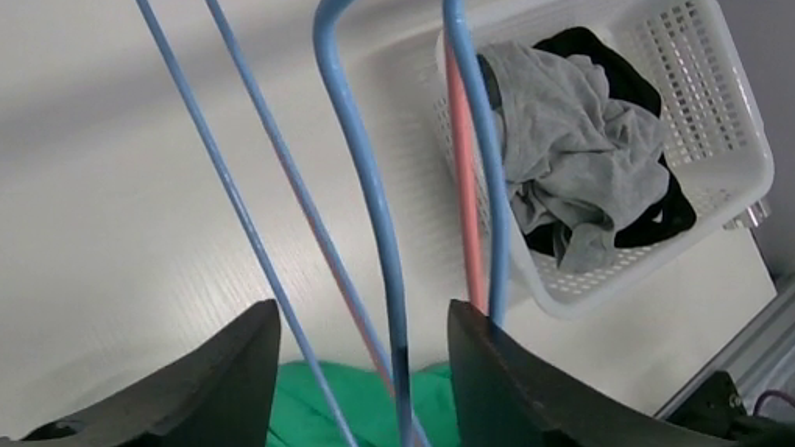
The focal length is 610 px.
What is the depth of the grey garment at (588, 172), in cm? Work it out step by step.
Physical size ≈ 18.7 cm
Edge pixels: (565, 58), (607, 266)
Size in the image = √((607 − 565)² + (266 − 58)²) = 212 px
Distance = focal length × physical size ÷ size in the image = 610 × 18.7 ÷ 212 = 53.8 cm
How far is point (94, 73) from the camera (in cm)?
47.1
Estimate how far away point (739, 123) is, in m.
0.632
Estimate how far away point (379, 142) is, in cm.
56.5
